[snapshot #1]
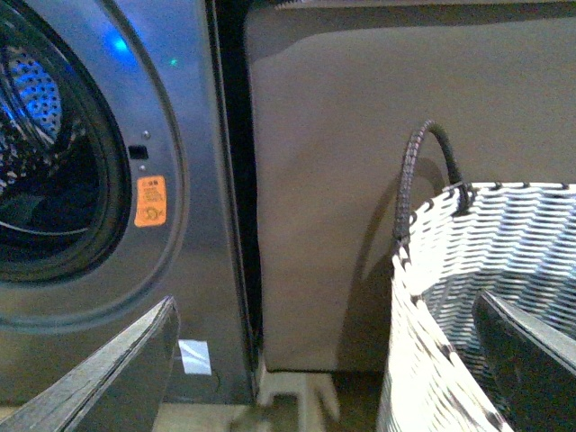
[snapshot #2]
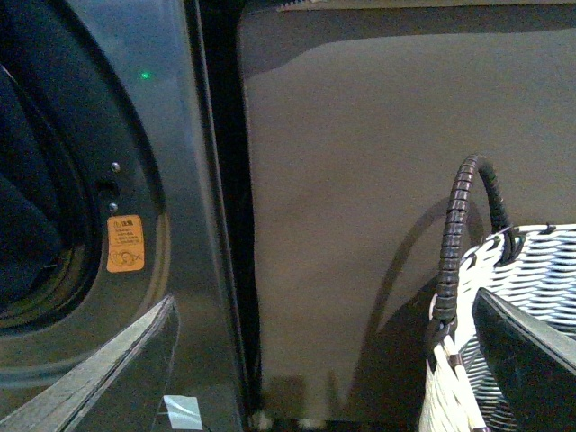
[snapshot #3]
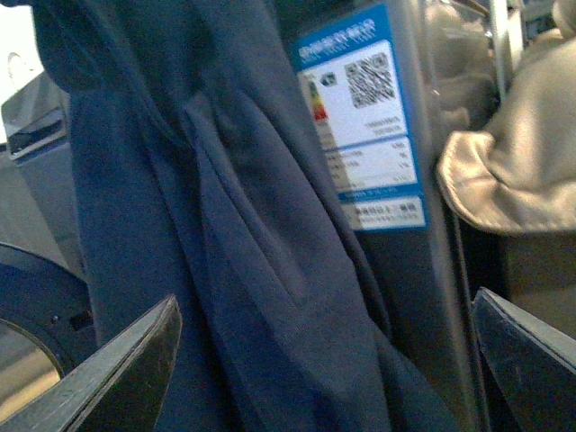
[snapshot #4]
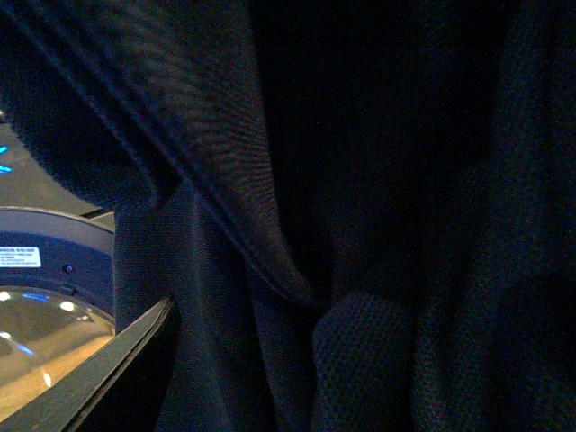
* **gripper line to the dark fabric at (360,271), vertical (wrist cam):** up by 2 centimeters
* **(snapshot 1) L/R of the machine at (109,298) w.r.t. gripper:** left
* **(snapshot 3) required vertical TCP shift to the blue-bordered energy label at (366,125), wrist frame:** up by 1 centimeter
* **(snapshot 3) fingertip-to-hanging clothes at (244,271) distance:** 6 centimeters
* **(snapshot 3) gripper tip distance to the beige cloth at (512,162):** 16 centimeters
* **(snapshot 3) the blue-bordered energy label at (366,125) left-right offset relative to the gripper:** right by 4 centimeters
